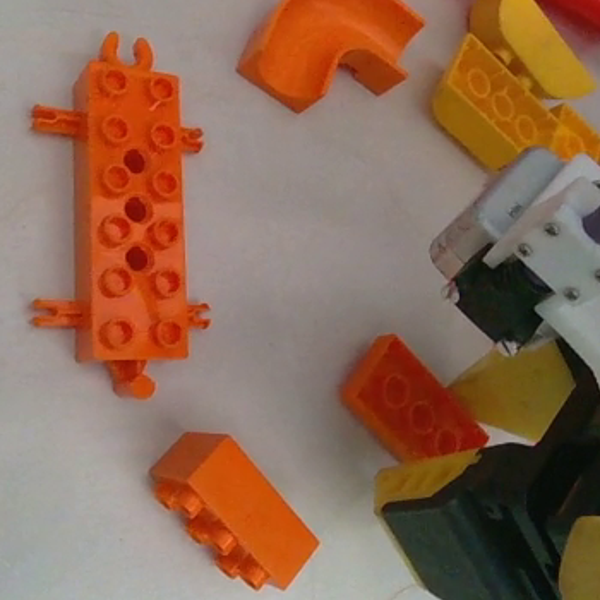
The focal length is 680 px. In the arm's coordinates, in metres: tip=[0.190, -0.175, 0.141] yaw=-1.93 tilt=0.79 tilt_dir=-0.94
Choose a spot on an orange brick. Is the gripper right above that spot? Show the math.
Orange brick: pixel (234, 508)
Spot straight below the gripper: (24, 491)
Gap right in the image: about 0.054 m
Gap up in the image: about -0.005 m
Image right, in the arm's axes = (cos(yaw), sin(yaw)) = (cos(-1.93), sin(-1.93)) = (-0.352, -0.936)
Image up, in the arm's axes = (-sin(yaw), cos(yaw)) = (0.936, -0.352)
Move = gap right * image right + gap up * image up = 0.054 * (-0.352, -0.936) + (-0.005) * (0.936, -0.352) = (-0.024, -0.049) m
Goal = tip + move = (0.190, -0.175) + (-0.024, -0.049) = (0.166, -0.224) m
Length of the move = sqrt((-0.024)^2 + (-0.049)^2) = 0.055 m
Lined up (within 0.02 m)? 0.055 >= 0.02, so no
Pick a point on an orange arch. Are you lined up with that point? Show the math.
Orange arch: pixel (331, 38)
Spot straight below the gripper: (24, 491)
Gap right in the image: about 0.110 m
Gap up in the image: about 0.171 m
Image right, in the arm's axes = (cos(yaw), sin(yaw)) = (cos(-1.93), sin(-1.93)) = (-0.352, -0.936)
Image up, in the arm's axes = (-sin(yaw), cos(yaw)) = (0.936, -0.352)
Move = gap right * image right + gap up * image up = 0.110 * (-0.352, -0.936) + 0.171 * (0.936, -0.352) = (0.121, -0.163) m
Goal = tip + move = (0.190, -0.175) + (0.121, -0.163) = (0.311, -0.338) m
Length of the move = sqrt(0.121^2 + (-0.163)^2) = 0.203 m
Lined up (within 0.02 m)? 0.203 >= 0.02, so no
